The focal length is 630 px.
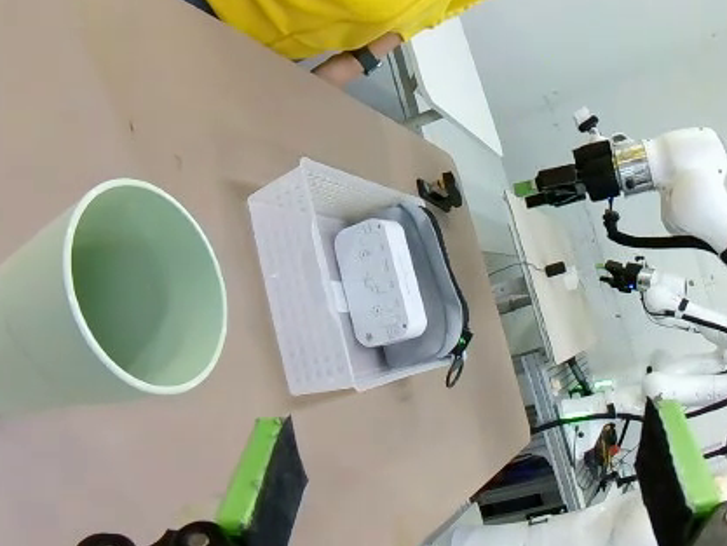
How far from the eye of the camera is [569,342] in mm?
2161

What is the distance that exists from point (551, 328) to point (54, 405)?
1.890m

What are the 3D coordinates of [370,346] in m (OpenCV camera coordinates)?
(0.007, 0.083, 0.712)

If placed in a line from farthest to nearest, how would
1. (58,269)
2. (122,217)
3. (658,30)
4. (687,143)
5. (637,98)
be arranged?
1. (637,98)
2. (658,30)
3. (687,143)
4. (122,217)
5. (58,269)

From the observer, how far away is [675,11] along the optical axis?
2.804 m

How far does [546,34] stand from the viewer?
292.2 cm

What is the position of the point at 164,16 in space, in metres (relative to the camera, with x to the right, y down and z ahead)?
(-0.194, -0.240, 0.549)

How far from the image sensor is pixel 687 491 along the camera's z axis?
0.097 metres

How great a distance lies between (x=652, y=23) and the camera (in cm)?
291.5

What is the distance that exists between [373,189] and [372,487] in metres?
0.320

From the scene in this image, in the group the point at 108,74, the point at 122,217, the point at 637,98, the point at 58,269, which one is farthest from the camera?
the point at 637,98

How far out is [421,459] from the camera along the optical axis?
74.6 cm

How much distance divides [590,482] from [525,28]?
2.102m

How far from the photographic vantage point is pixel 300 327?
0.559 meters

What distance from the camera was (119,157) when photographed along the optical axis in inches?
18.03

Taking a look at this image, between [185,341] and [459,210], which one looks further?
[459,210]

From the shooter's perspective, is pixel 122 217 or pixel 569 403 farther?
pixel 569 403

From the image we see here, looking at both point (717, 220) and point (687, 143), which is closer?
point (717, 220)

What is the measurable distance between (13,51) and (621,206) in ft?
11.379

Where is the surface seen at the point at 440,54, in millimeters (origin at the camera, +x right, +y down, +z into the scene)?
(180, -523, 1447)

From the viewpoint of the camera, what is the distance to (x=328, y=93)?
0.816 m

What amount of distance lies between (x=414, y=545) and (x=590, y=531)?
0.424 metres

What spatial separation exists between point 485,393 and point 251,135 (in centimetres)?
59.8
